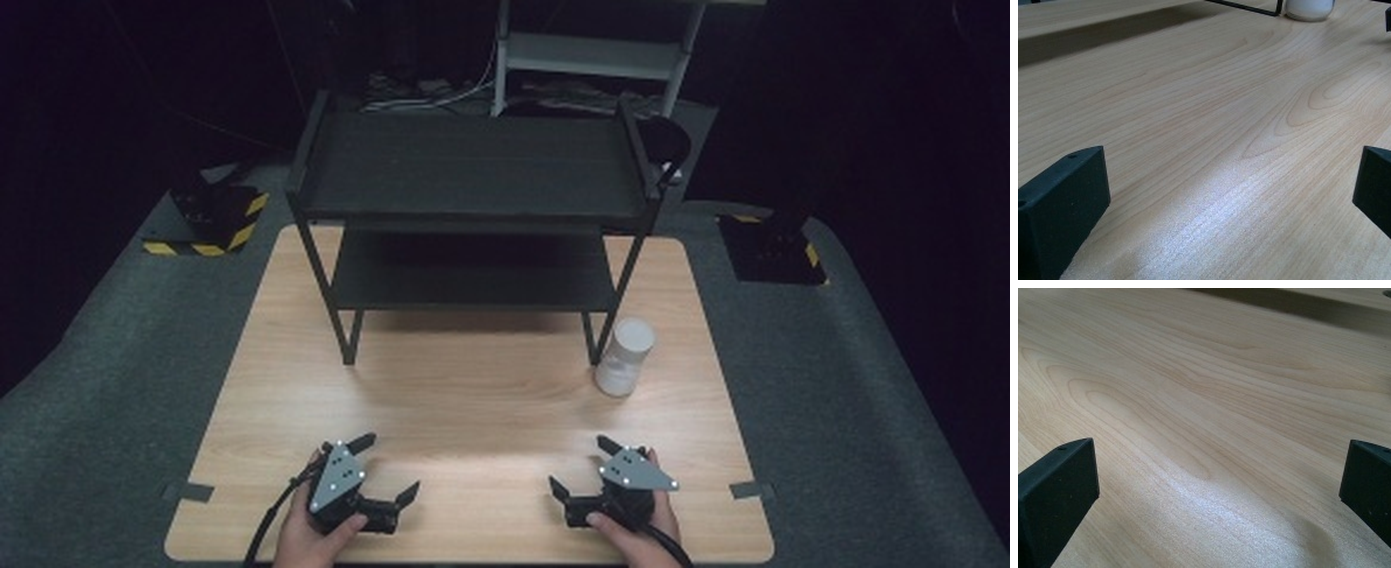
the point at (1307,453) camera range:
213 mm
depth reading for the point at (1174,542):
156 mm
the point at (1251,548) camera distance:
156 mm
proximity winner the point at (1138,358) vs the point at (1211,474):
The point at (1211,474)
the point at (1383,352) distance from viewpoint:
345 mm
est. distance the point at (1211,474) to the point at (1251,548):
59 mm
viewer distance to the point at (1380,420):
246 mm
